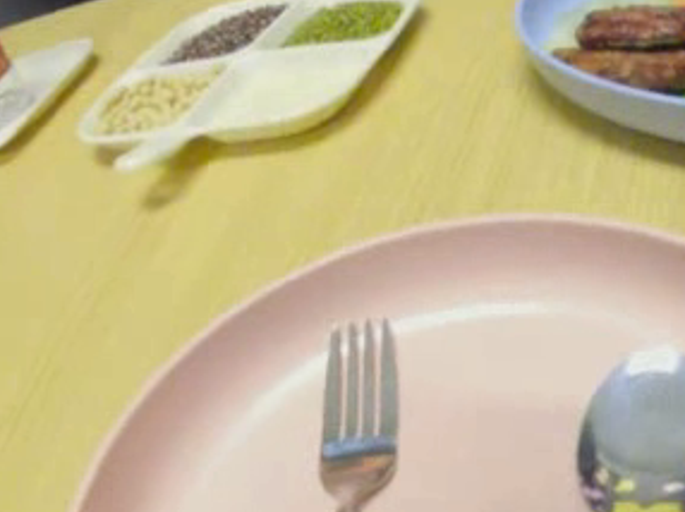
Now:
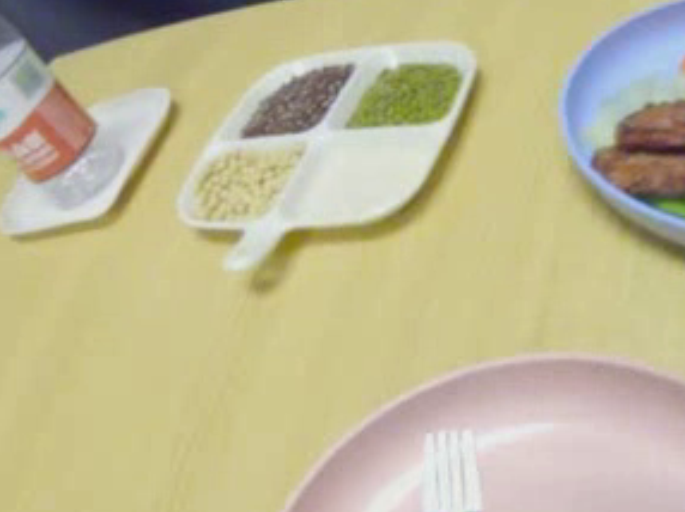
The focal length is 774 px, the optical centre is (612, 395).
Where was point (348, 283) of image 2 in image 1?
[257, 193]
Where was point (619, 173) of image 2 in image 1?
[583, 63]
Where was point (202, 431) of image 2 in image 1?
[63, 346]
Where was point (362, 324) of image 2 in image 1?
[267, 225]
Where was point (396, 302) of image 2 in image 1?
[310, 203]
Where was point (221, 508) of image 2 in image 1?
[69, 431]
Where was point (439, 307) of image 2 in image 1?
[360, 205]
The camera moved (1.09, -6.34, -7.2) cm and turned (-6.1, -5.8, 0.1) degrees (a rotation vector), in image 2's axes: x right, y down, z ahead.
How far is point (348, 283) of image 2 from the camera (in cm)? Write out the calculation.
In image 1: (257, 193)
Lens distortion: too large to triangulate
Depth by eye ≈ 35.1 cm
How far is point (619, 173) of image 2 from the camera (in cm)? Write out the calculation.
In image 1: (583, 63)
Lens distortion: too large to triangulate
Depth by eye ≈ 33.0 cm
